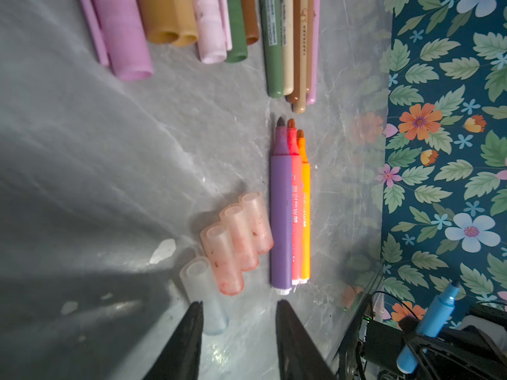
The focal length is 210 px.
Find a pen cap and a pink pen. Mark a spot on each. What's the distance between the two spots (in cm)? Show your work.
Pen cap: at (197, 280), depth ≈ 10.2 cm
Pink pen: at (113, 16), depth ≈ 6.8 cm
Difference in the image plane ≈ 9.5 cm
Depth difference = 10.2 - 6.8 = 3.4 cm
Distance = sqrt(difference in the image plane^2 + depth difference^2) = sqrt(9.5^2 + 3.4^2) = 10.1 cm
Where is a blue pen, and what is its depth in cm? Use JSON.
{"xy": [440, 309], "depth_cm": 21.0}
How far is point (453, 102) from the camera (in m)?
0.517
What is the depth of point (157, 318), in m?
0.097
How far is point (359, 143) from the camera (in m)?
0.353
